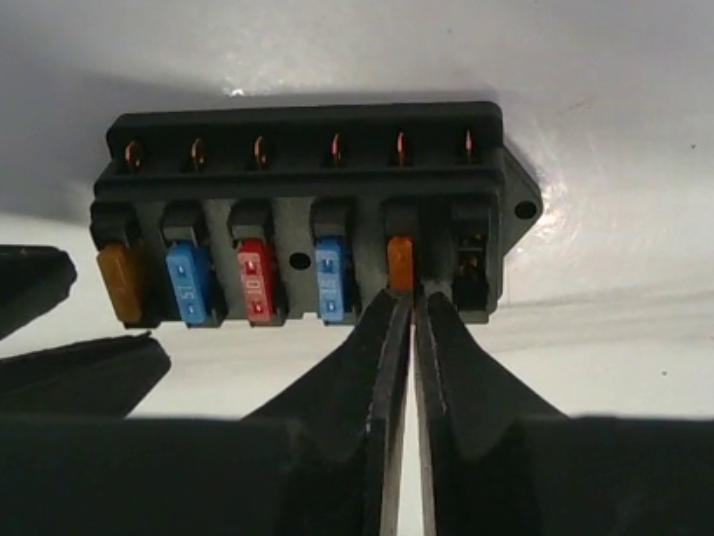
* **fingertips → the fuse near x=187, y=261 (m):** 0.046
